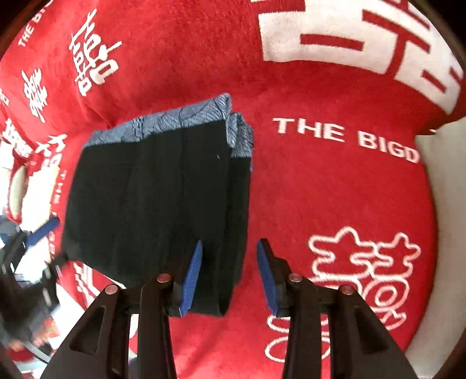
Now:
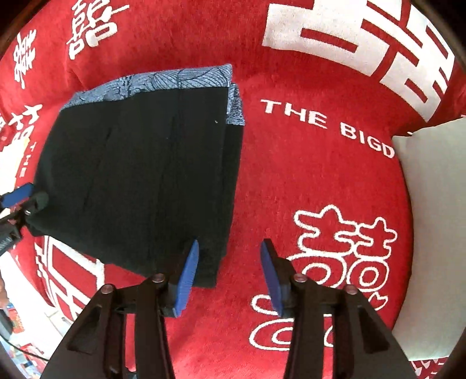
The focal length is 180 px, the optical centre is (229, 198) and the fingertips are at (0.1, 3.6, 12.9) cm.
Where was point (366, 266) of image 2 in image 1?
[383, 286]
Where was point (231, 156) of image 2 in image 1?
[239, 189]
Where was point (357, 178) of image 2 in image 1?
[377, 192]
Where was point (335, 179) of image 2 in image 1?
[352, 197]
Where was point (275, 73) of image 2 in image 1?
[285, 87]
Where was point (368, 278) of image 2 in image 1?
[385, 298]
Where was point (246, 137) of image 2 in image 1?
[260, 163]
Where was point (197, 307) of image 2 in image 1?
[219, 323]
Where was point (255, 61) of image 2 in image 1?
[261, 78]
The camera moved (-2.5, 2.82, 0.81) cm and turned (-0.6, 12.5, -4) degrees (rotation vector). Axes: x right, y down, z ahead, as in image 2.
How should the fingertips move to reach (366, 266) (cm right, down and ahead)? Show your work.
In image 1: (383, 286)
Lens distortion: too large to triangulate
Depth by eye ≈ 15.2 cm
Right of the camera ≈ 15.9 cm
Down from the camera ≈ 7.9 cm
From the fingertips = (right, down, depth) - fingertips = (15.9, 7.9, 15.2) - (0.1, 3.6, 12.9) = (15.8, 4.3, 2.3) cm
Between the fingers? no
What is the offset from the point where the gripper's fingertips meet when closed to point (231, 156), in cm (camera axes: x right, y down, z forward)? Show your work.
In image 1: (239, 189)
Lens distortion: small
Without the rotation = (239, 189) rotated by (0.6, -12.5, 4) degrees = (200, 186)
Parallax in x = 200 - 231 = -31 px
Pixels from centre = 200 - 229 = -29 px
Depth = (focal length · move right - pixels from centre · move ahead) / parallax = (180 · (-2.5) - (-29) · 0.81) / (-31) = (-450 - (-23.49)) / (-31) = -426.51 / (-31) = 13.8 cm
Right of the camera = (x - centre x) · depth / focal length = (231 - 229) · 13.8 / 180 = 0.2 cm
Down from the camera = (y - centre y) · depth / focal length = (156 - 198) · 13.8 / 180 = -3.2 cm
From the fingertips = (right, down, depth) - fingertips = (0.2, -3.2, 13.8) - (0.1, 3.6, 12.9) = (0.1, -6.8, 0.9) cm
Between the fingers? no
